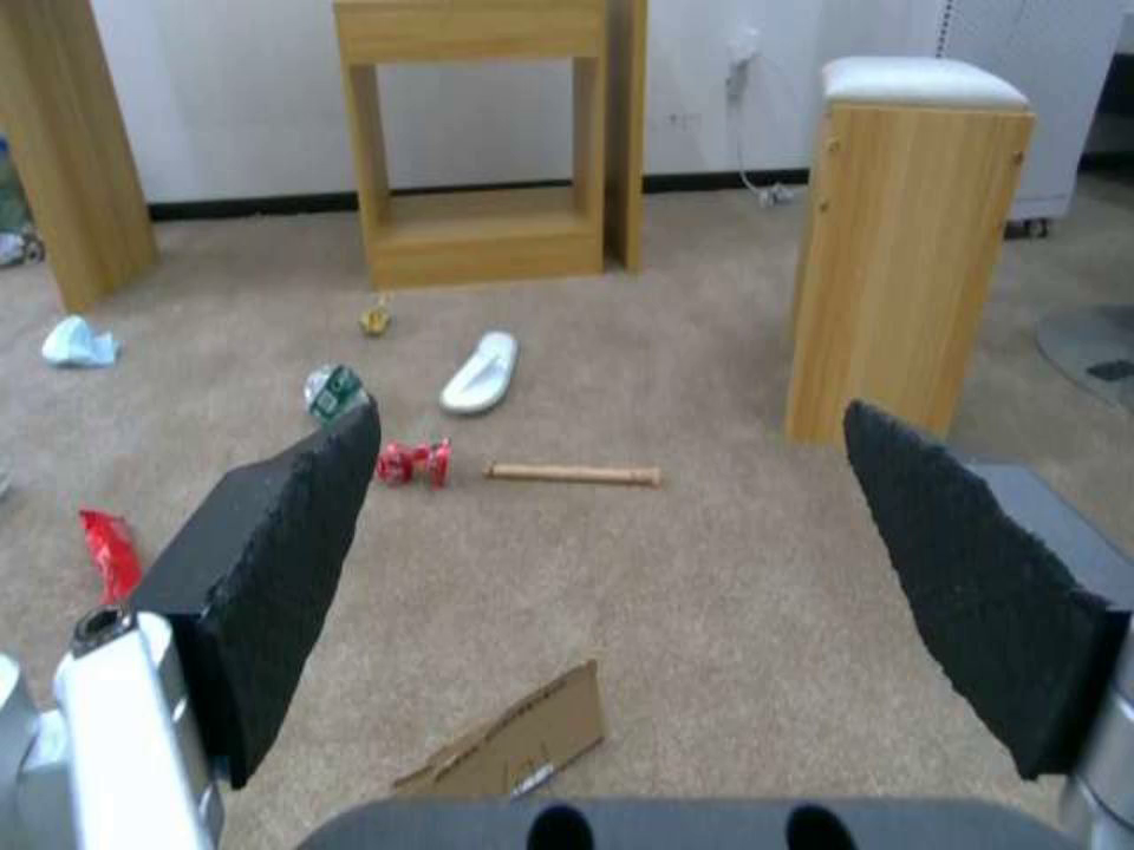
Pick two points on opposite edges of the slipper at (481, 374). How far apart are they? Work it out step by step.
Physical size: about 8.9 cm
Edge pixels: (466, 363), (504, 392)
Apparent size = sqrt((504 - 466)^2 + (392 - 363)^2) = 48 px
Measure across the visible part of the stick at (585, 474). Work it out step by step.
Physical size: about 26.4 cm
Edge pixels: (484, 471), (660, 477)
Apparent size = sqrt((660 - 484)^2 + (477 - 471)^2) = 176 px
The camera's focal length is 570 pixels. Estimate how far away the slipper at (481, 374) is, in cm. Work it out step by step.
Distance = focal length * physical size / apparent size = 570 * 8.9 / 48 = 105.7 cm
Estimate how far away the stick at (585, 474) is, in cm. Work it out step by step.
Distance = focal length * physical size / apparent size = 570 * 26.4 / 176 = 85.5 cm
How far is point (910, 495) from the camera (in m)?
0.101
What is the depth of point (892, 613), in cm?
67.0
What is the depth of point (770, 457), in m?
0.893
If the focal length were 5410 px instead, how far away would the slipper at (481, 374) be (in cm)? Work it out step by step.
Distance = focal length * physical size / apparent size = 5410 * 8.9 / 48 = 1003.1 cm
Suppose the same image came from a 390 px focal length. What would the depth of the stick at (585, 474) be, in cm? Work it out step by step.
Distance = focal length * physical size / apparent size = 390 * 26.4 / 176 = 58.5 cm
